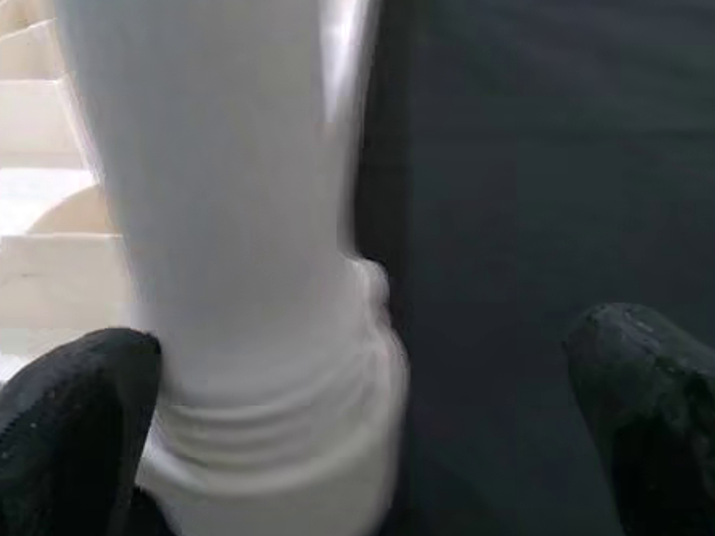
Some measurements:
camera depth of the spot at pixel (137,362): 0.08 m.
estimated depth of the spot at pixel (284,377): 0.10 m.
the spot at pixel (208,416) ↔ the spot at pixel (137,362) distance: 0.02 m.
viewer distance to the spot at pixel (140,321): 0.10 m.
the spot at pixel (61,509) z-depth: 0.06 m.
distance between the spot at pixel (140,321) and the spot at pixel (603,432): 0.07 m.
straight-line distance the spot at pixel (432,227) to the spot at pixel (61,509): 0.19 m.
